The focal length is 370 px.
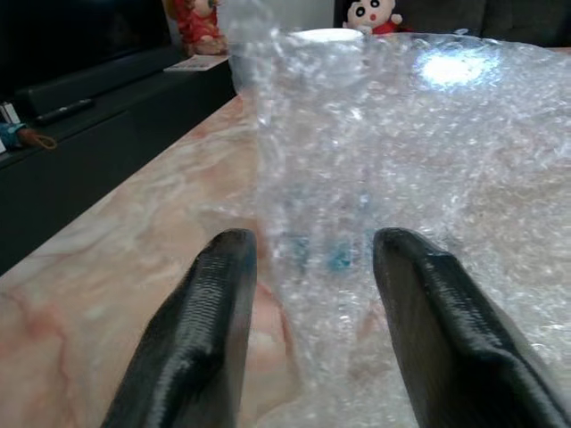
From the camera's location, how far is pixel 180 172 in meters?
0.377

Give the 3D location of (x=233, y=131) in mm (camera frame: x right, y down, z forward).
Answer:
(-67, -105, 453)

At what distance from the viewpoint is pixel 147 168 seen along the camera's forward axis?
1.278 feet

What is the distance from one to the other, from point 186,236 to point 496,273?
21.3cm

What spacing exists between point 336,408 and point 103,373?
124mm

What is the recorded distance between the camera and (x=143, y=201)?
33.4cm

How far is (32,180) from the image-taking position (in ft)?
2.869

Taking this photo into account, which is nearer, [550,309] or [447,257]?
[447,257]

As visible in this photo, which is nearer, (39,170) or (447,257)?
(447,257)

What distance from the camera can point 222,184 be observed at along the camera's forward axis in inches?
13.75

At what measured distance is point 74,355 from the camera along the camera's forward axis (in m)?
0.203

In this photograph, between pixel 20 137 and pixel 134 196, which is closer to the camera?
pixel 134 196

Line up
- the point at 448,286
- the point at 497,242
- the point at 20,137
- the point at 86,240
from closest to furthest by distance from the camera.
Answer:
the point at 448,286 → the point at 497,242 → the point at 86,240 → the point at 20,137

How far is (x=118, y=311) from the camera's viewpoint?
8.92 inches

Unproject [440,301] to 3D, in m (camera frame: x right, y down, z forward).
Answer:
(0.027, 0.015, 0.064)

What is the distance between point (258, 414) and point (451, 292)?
0.447 feet

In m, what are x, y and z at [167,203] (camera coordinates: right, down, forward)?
(-0.108, -0.011, 0.328)

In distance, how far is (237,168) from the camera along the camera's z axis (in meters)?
0.373

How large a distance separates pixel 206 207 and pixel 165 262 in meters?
0.071

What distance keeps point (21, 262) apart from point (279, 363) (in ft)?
0.715

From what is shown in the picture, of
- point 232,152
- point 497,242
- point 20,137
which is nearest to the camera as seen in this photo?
point 497,242

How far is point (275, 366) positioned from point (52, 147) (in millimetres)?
944

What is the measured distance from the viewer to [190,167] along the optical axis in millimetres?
385
